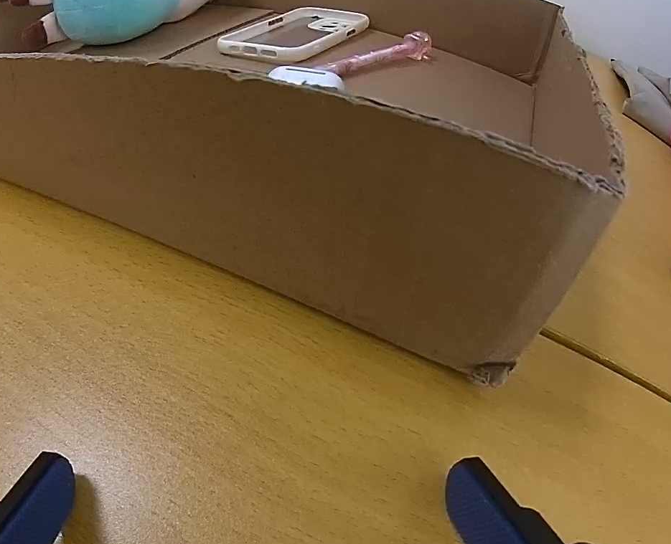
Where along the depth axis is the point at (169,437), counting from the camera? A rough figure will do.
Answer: Depth: 4 in.
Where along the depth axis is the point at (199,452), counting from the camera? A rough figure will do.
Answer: Depth: 4 in.
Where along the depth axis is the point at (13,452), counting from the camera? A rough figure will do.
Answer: Depth: 4 in.
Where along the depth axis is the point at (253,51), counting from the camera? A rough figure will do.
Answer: Depth: 12 in.
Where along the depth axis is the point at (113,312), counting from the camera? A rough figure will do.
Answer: Depth: 6 in.
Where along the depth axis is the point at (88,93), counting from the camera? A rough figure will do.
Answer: Depth: 4 in.
